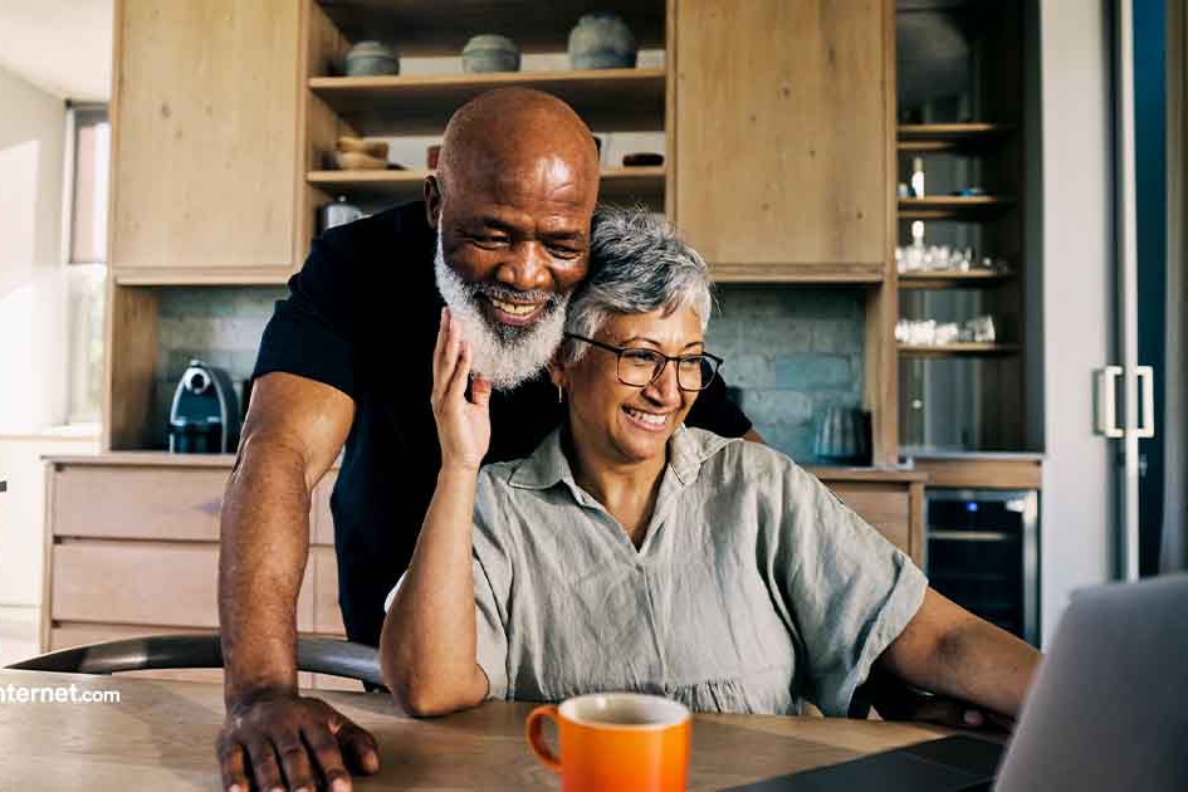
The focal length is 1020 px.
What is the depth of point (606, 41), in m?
3.301
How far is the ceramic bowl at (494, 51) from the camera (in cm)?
336.5
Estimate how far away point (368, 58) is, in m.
3.461
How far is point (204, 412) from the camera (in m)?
3.451
